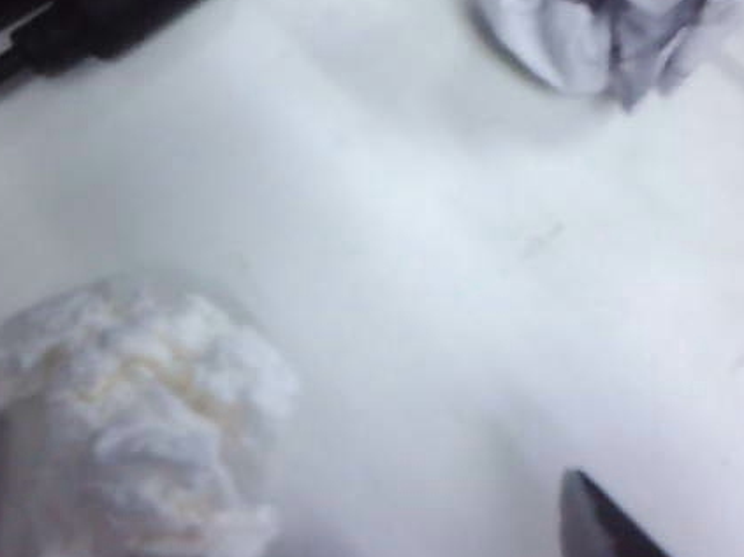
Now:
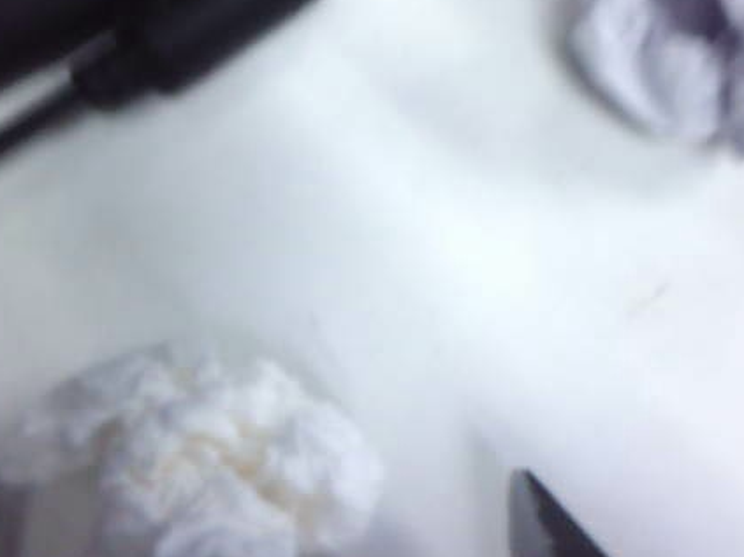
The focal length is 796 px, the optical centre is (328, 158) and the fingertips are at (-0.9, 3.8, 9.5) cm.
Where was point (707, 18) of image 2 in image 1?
out of view
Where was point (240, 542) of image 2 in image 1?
[167, 438]
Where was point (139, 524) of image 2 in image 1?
[82, 432]
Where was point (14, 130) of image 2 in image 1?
out of view
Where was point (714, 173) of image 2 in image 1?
[609, 125]
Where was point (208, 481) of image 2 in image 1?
[142, 394]
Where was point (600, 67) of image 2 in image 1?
[502, 29]
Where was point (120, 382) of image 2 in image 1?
[63, 314]
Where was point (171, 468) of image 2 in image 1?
[110, 386]
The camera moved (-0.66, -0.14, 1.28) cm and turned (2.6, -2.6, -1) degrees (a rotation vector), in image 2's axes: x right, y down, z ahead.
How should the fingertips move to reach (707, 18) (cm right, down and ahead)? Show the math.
Match in image 1: out of view, so can't triangulate
Estimated depth ≈ 12.2 cm
Right of the camera = (x - centre x) * depth / focal length = (707 - 328) * 12.2 / 796 = 5.8 cm
Down from the camera = (y - centre y) * depth / focal length = (18 - 158) * 12.2 / 796 = -2.1 cm
From the fingertips = (right, down, depth) - fingertips = (5.8, -2.1, 12.2) - (-0.9, 3.8, 9.5) = (6.7, -5.9, 2.7) cm
Between the fingers? no
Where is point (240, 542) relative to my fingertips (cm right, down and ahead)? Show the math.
Match in image 1: (167, 438)
Lens distortion: small
Corrected for the turn = (167, 438) rotated by (-2.6, 2.6, 1) degrees = (197, 474)
Shift in y = 474 - 542 = -68 px
Pixels from centre = 474 - 158 = 316 px
Depth = (focal length * move down - pixels from centre * move ahead) / shift = (796 * (-0.14) - 316 * 1.28) / (-68) = (-111.44 - 404.48) / (-68) = -515.92 / (-68) = 7.6 cm
Right of the camera = (x - centre x) * depth / focal length = (240 - 328) * 7.6 / 796 = -0.8 cm
Down from the camera = (y - centre y) * depth / focal length = (542 - 158) * 7.6 / 796 = 3.7 cm
From the fingertips = (right, down, depth) - fingertips = (-0.8, 3.7, 7.6) - (-0.9, 3.8, 9.5) = (0.1, -0.1, -1.9) cm
Between the fingers? maybe
